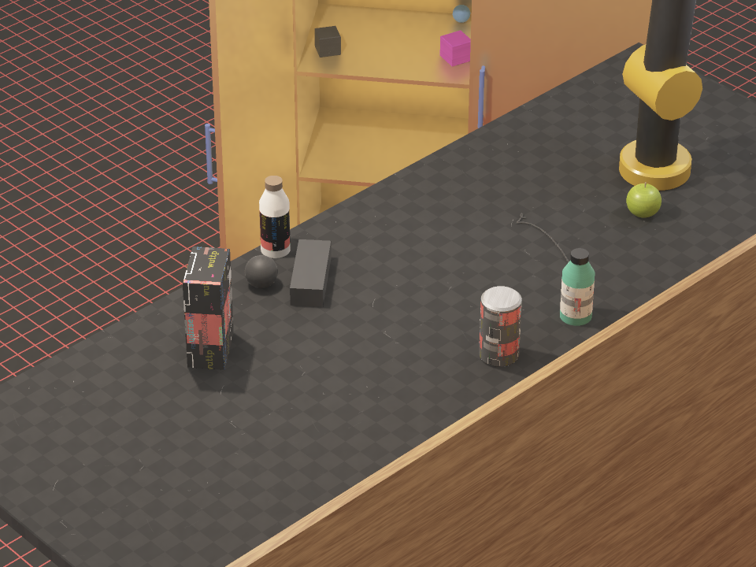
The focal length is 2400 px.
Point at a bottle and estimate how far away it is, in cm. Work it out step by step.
Position in the image: (577, 289)
Opposite edges: (561, 285), (593, 287)
Size in the image = √((593 − 561)² + (287 − 285)²) = 32 px
True size ≈ 5.3 cm
Depth = focal length × true size / size in the image = 2400 × 5.3 / 32 = 397.5 cm
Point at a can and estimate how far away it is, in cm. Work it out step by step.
Position in the image: (500, 326)
Opposite edges: (498, 366), (501, 286)
Size in the image = √((501 − 498)² + (366 − 286)²) = 80 px
True size ≈ 13.4 cm
Depth = focal length × true size / size in the image = 2400 × 13.4 / 80 = 402.0 cm
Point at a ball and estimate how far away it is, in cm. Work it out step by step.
Position in the image: (261, 272)
Opposite edges: (245, 271), (277, 271)
Size in the image = 277 − 245 = 32 px
True size ≈ 5.5 cm
Depth = focal length × true size / size in the image = 2400 × 5.5 / 32 = 412.5 cm
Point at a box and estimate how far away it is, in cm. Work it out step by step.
Position in the image: (208, 308)
Opposite edges: (205, 247), (210, 368)
Size in the image = √((210 − 205)² + (368 − 247)²) = 121 px
True size ≈ 19.8 cm
Depth = focal length × true size / size in the image = 2400 × 19.8 / 121 = 392.7 cm
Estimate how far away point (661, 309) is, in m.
3.788
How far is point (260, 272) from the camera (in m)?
4.052
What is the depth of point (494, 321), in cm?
386.3
